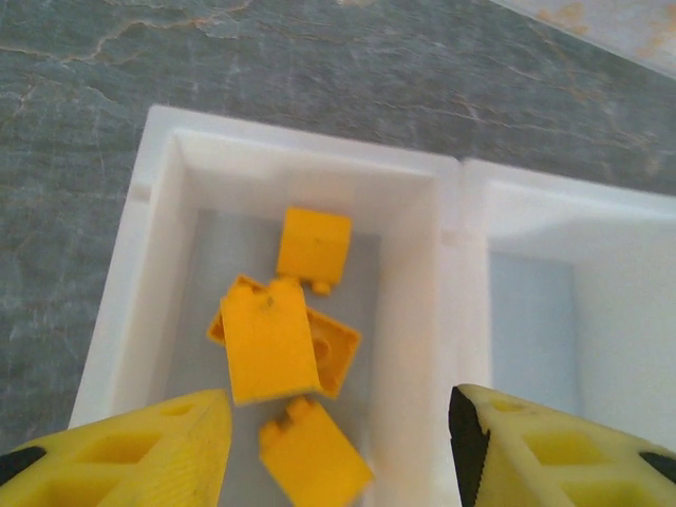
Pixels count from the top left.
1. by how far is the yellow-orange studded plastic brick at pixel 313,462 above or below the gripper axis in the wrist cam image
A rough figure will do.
3 inches down
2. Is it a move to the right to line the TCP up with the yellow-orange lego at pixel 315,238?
No
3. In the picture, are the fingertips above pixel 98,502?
Yes
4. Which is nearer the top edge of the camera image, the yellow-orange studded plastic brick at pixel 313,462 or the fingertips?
The fingertips
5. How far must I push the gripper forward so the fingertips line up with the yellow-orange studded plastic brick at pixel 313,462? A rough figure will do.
2 inches
